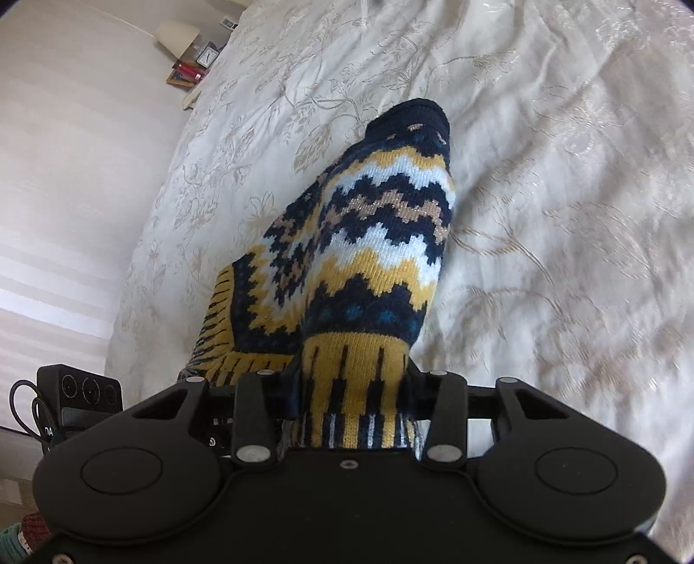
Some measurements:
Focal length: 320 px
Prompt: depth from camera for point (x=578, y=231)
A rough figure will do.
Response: 12 cm

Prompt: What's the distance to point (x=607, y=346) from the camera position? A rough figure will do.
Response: 11 cm

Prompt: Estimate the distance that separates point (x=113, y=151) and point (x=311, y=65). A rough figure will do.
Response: 130 cm

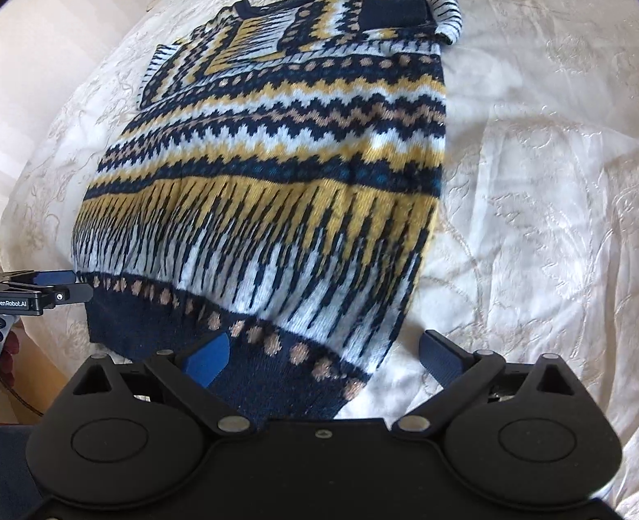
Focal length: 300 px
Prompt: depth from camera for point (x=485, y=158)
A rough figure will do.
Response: 14 cm

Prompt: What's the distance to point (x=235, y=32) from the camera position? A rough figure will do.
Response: 30 cm

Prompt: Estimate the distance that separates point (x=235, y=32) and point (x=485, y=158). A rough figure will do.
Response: 34 cm

